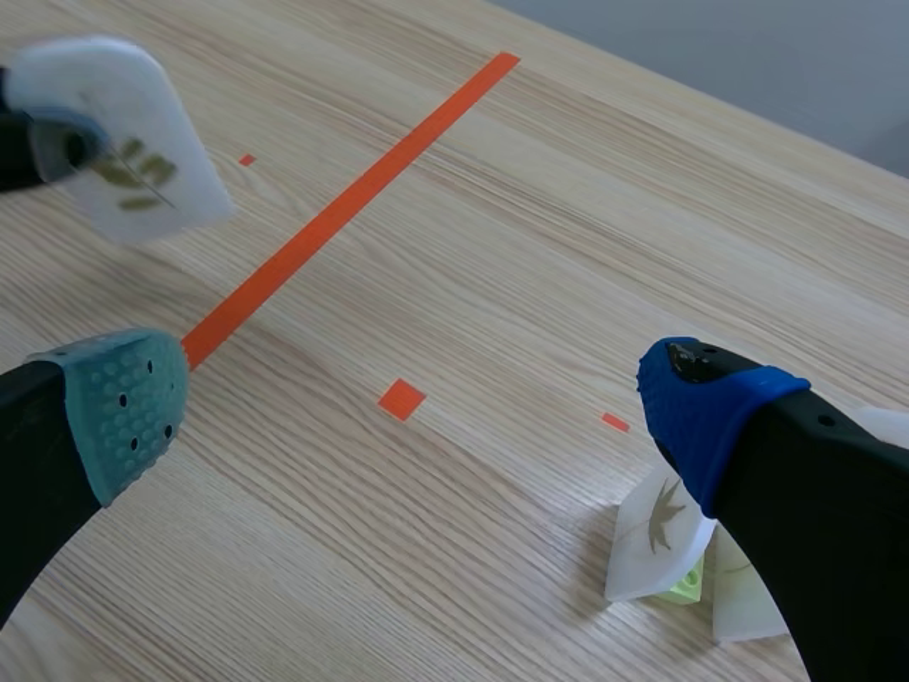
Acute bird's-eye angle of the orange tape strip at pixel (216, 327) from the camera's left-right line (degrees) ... 57
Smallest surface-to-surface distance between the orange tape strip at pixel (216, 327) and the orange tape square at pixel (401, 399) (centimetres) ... 9.6
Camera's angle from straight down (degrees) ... 31
